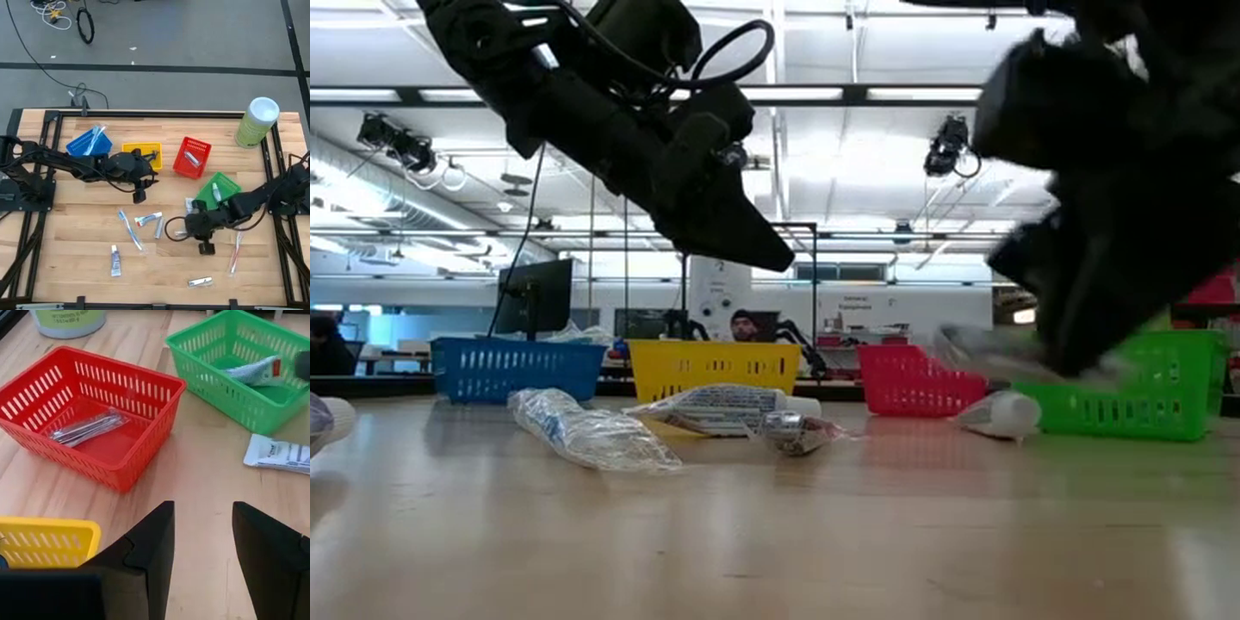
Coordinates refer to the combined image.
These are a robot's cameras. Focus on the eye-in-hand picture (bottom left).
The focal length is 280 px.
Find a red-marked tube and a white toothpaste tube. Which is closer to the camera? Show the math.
Red-marked tube: pixel (255, 370), depth: about 30.8 cm
White toothpaste tube: pixel (302, 456), depth: about 24.8 cm
Depths: 24.8 < 30.8
Answer: white toothpaste tube
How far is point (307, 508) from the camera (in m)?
0.235
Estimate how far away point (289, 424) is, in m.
0.296
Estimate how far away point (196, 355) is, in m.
0.335
